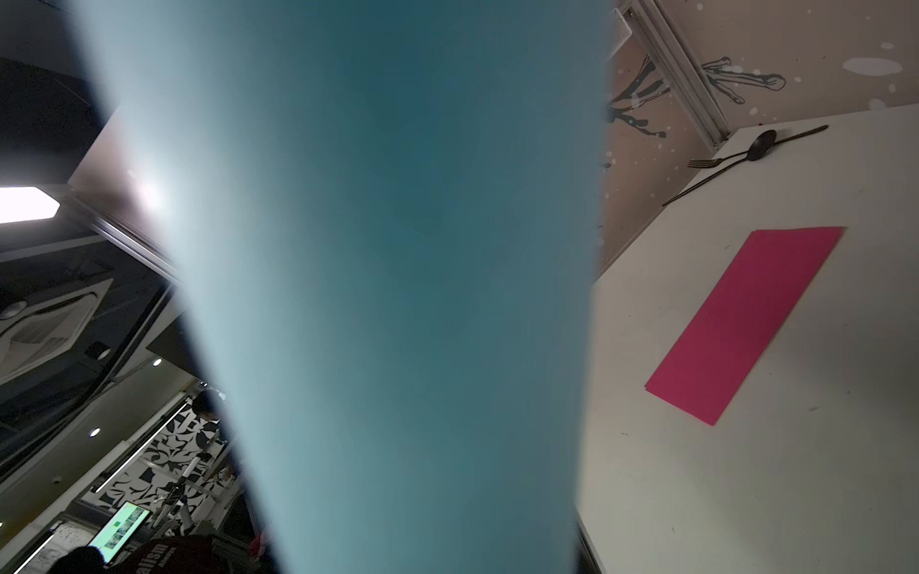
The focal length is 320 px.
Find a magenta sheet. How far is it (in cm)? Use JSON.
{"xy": [745, 323], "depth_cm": 43.7}
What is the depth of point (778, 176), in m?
0.543
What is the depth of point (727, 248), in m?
0.531
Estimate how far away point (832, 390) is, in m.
0.332
